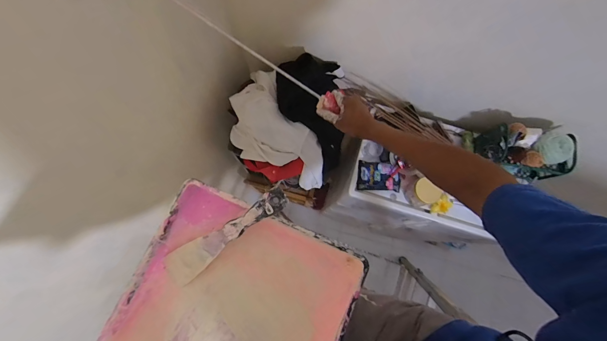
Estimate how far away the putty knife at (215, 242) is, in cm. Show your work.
Edges: (170, 275), (281, 188)
Real span across the line of sight ≈ 19.1 cm
Span in the image = √((281 − 170)² + (275 − 188)²) = 141 px
Focal length ≈ 290 px
Depth = focal length × real span / span in the image = 290 × 19.1 / 141 = 39.3 cm
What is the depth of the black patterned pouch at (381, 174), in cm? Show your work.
Edges: (357, 179), (400, 179)
Real span across the line of sight ≈ 16.1 cm
Span in the image = 400 − 357 = 43 px
Depth = focal length × real span / span in the image = 290 × 16.1 / 43 = 108.6 cm
